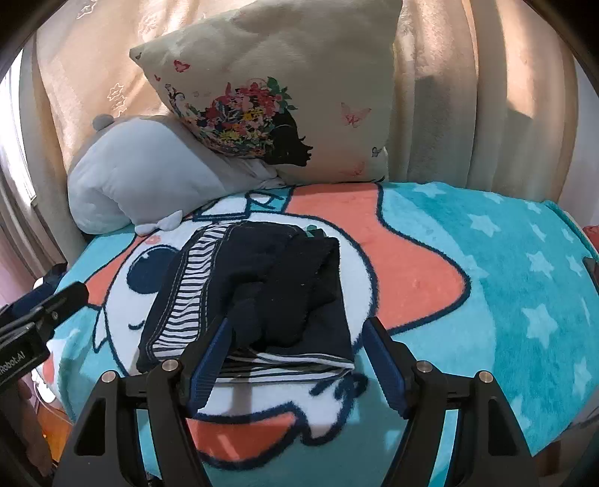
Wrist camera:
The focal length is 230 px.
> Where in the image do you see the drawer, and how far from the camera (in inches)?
I'd need a view that shows the drawer, and this one doesn't.
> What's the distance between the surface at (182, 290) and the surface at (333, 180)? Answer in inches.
Close to 11 inches.
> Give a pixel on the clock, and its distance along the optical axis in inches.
I don't see the clock anywhere in the frame.
